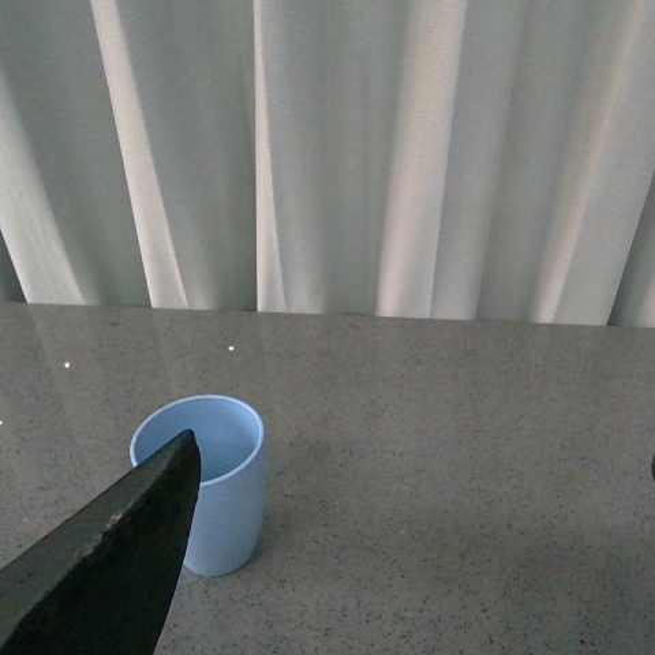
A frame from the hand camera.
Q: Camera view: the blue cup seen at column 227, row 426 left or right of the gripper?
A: left
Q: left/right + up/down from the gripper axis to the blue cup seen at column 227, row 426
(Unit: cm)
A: 10.7 cm to the left; 17.2 cm down
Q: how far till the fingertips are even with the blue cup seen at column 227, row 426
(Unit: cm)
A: around 21.6 cm
